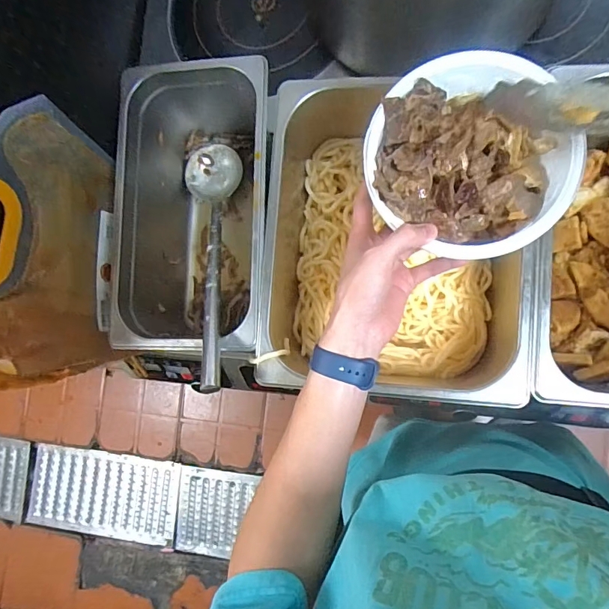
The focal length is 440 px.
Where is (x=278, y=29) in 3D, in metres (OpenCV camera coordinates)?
(-0.038, -0.404, 0.671)

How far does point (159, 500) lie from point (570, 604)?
159.1 centimetres

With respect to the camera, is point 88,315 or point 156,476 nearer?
point 88,315

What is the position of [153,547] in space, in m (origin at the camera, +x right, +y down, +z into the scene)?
(-0.527, 0.856, 1.518)

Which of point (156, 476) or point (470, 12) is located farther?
point (156, 476)

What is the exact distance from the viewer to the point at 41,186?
463 mm

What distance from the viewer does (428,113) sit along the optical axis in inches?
14.27

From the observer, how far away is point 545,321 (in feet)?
1.31

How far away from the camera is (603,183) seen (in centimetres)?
51.9

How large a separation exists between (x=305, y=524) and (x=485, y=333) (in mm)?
287

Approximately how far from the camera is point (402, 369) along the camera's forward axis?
0.49 meters

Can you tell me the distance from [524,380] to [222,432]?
1.26 metres

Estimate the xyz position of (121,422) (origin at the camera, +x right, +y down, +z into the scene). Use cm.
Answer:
(-66.6, 43.2, 160.5)

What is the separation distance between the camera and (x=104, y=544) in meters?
1.54

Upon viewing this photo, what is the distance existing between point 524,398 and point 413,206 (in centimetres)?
20.6

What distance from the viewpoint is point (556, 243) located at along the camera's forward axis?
0.53 meters

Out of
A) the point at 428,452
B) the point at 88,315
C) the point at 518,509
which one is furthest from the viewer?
the point at 88,315

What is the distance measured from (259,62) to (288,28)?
0.771ft

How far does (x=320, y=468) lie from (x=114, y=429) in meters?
1.48

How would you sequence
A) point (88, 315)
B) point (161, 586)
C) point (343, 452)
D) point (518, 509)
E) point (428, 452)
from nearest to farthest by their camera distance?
1. point (518, 509)
2. point (343, 452)
3. point (428, 452)
4. point (88, 315)
5. point (161, 586)

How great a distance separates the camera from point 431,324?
1.710 feet

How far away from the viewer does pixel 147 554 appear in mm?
1509
